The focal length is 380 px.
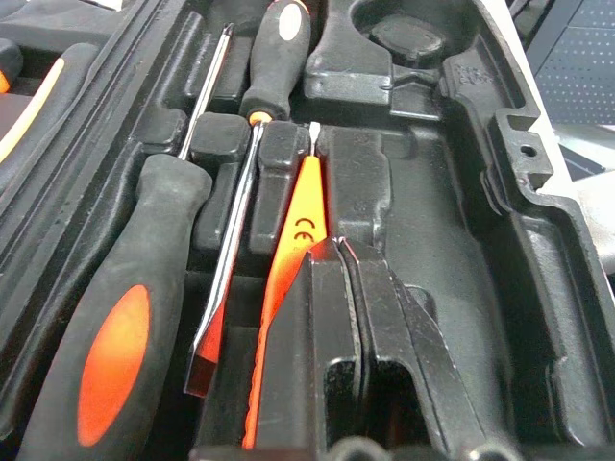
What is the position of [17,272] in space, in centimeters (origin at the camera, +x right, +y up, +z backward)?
(-6.9, -0.9, -8.9)

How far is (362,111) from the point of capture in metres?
0.15

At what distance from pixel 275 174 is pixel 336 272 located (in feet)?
0.13

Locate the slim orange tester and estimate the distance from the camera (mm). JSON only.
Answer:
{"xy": [297, 216], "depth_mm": 117}

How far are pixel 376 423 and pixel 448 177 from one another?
0.330ft

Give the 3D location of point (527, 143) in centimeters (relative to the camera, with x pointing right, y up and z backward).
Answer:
(7.2, 2.9, -12.4)

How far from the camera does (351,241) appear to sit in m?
0.12

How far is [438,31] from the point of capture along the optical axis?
18.2 centimetres

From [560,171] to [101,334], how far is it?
0.17 metres

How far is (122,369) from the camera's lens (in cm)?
8.1

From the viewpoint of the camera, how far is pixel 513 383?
100 mm

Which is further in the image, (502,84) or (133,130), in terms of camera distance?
(502,84)

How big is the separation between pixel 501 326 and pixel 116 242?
0.11 meters

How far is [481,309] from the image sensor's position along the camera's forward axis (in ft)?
0.37

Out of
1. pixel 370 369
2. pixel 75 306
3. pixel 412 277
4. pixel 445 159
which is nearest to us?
pixel 370 369

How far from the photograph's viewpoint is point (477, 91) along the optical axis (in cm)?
14.6

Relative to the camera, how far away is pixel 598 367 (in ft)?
0.30

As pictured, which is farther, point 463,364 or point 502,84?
point 502,84
